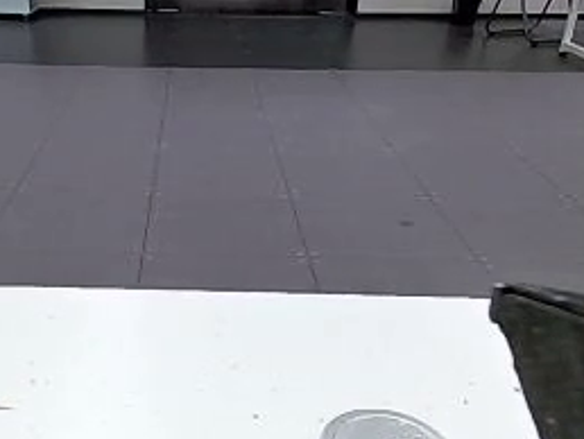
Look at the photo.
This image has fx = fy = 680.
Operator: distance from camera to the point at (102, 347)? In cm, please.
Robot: approximately 39.3 centimeters
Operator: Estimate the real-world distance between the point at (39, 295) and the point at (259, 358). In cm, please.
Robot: approximately 16.0 centimeters
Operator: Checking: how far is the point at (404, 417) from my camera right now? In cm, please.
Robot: approximately 35.9 centimeters
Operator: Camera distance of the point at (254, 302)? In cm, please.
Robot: approximately 45.7 centimeters
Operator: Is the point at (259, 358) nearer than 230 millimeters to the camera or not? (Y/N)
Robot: N
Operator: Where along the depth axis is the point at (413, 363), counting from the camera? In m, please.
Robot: approximately 0.404 meters
